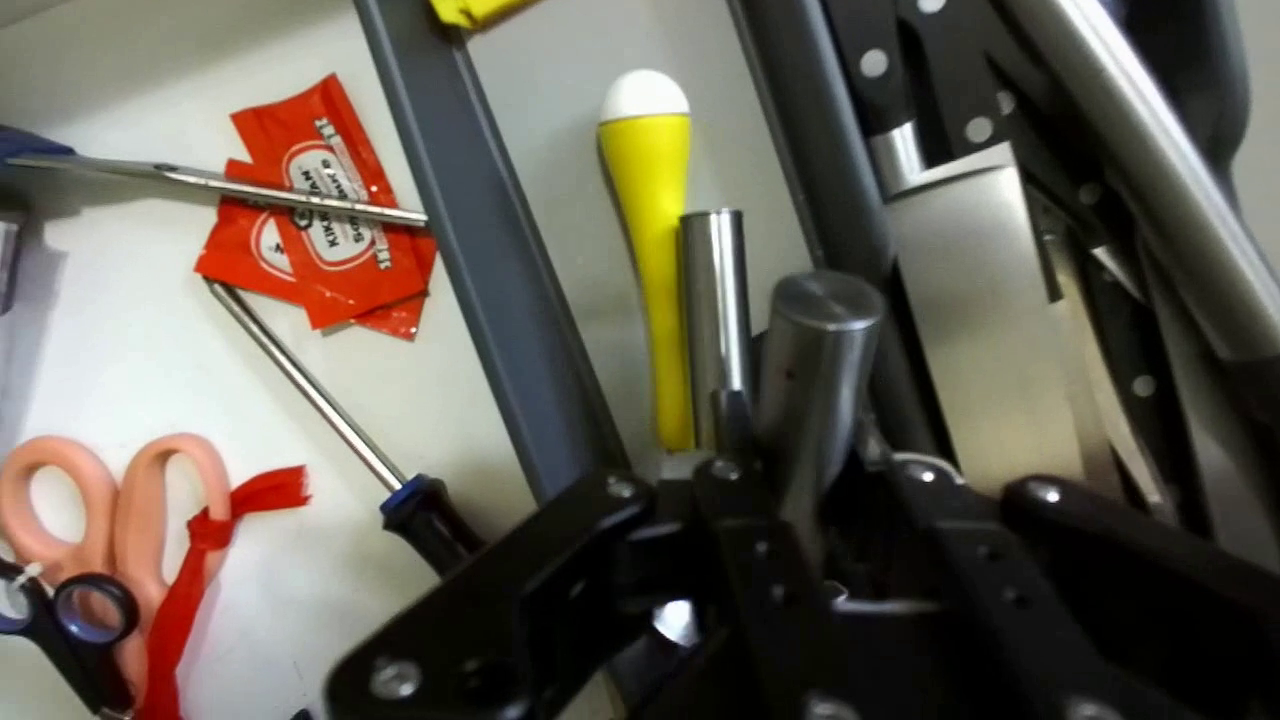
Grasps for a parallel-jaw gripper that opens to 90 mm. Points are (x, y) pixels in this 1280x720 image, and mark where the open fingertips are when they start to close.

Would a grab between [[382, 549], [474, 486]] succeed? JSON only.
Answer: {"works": true}

